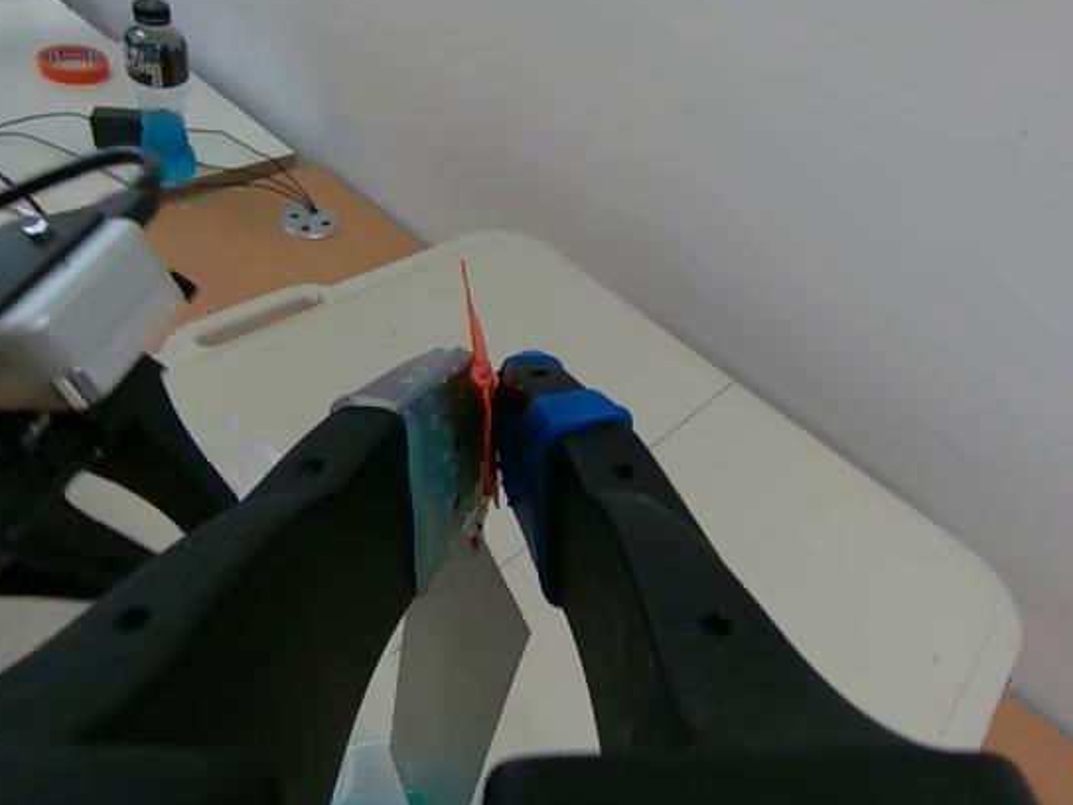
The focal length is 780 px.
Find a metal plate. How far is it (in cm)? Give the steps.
Location: (306, 223)
Edges: (281, 223), (336, 223)
Apparent size = 336 - 281 = 55 px
Actual size ≈ 7.1 cm
Distance from the camera = focal length × actual size / apparent size = 780 × 7.1 / 55 = 100.7 cm
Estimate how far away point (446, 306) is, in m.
0.631
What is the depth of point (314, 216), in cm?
104.6
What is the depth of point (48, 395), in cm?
20.3
